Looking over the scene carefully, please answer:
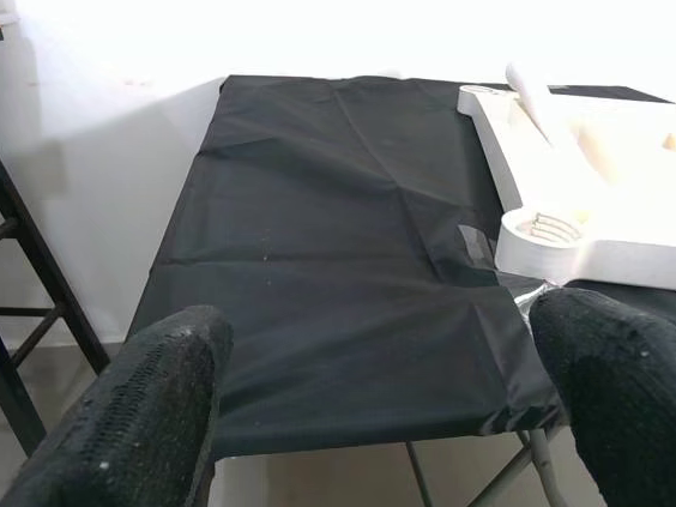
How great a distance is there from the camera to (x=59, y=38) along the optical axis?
832 mm

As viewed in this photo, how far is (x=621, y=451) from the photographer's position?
0.070m

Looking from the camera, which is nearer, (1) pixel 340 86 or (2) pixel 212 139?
(2) pixel 212 139

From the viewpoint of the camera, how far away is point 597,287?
1.111 ft

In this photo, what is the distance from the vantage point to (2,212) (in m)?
0.849

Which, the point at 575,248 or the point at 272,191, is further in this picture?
the point at 272,191

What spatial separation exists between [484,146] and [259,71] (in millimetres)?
500

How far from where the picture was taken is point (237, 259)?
1.134 ft

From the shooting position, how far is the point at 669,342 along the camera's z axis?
0.069 metres

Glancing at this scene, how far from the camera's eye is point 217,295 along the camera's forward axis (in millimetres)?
310

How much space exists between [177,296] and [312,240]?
0.109 metres

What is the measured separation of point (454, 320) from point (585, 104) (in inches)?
20.77

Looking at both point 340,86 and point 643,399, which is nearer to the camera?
point 643,399

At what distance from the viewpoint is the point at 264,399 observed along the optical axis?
0.240m

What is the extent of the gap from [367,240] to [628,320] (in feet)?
0.989

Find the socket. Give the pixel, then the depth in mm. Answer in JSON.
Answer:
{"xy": [549, 229], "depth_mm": 352}

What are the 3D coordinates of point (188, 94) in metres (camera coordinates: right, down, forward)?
(-0.271, -0.289, 0.902)

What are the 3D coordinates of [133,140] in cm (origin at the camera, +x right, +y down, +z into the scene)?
(-38.7, -21.2, 93.8)
